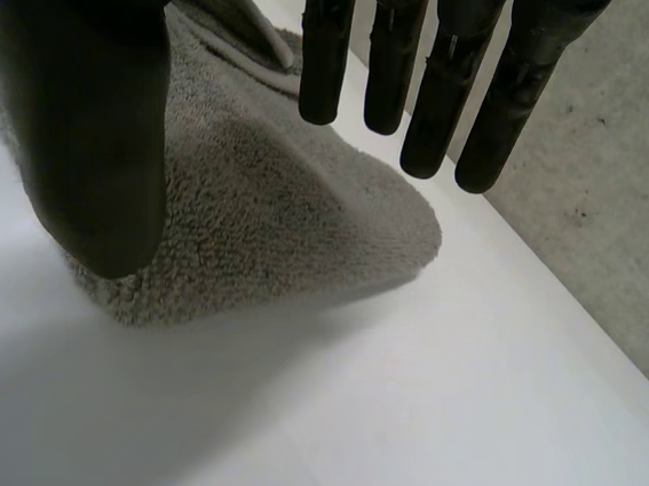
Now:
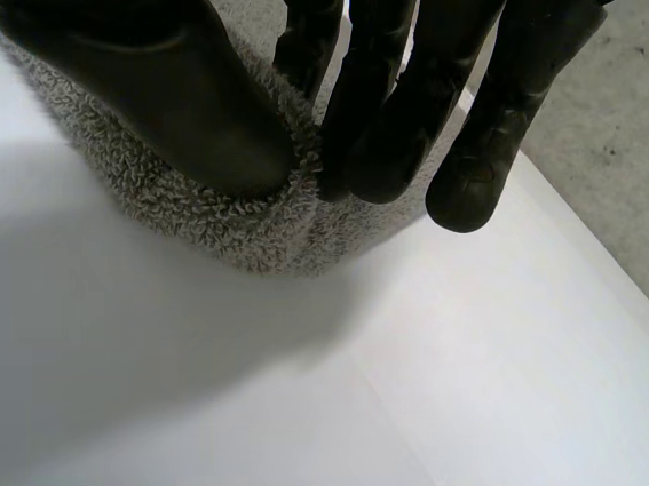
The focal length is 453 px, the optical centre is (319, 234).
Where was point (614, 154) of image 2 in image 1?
[585, 217]
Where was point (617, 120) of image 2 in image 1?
[585, 184]
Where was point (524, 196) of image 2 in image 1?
[499, 259]
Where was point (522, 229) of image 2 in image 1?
[496, 295]
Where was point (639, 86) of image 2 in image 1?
[603, 153]
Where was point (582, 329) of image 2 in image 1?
[557, 398]
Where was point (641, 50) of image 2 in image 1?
[602, 121]
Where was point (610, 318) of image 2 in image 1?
[587, 383]
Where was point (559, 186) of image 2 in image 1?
[535, 247]
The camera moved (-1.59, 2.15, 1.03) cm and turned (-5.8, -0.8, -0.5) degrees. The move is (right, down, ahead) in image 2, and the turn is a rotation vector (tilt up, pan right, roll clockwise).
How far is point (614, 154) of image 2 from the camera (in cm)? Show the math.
In image 1: (585, 217)
Lens distortion: small
Without the rotation = (585, 217) rotated by (5.8, 0.8, 0.5) degrees = (596, 173)
Parallax in y = 173 - 154 = 19 px
Pixels from centre = 173 - 234 = -61 px
Depth = (focal length × move down - pixels from centre × move ahead) / parallax = (453 × 2.15 - (-61) × 1.03) / 19 = (973.95 - (-62.83)) / 19 = 1036.78 / 19 = 54.6 cm
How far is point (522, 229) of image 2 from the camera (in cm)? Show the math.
In image 1: (496, 295)
Lens distortion: small
Without the rotation = (496, 295) rotated by (5.8, 0.8, 0.5) degrees = (501, 251)
Parallax in y = 251 - 229 = 22 px
Pixels from centre = 251 - 234 = 17 px
Depth = (focal length × move down - pixels from centre × move ahead) / parallax = (453 × 2.15 - 17 × 1.03) / 22 = (973.95 - 17.51) / 22 = 956.44 / 22 = 43.5 cm
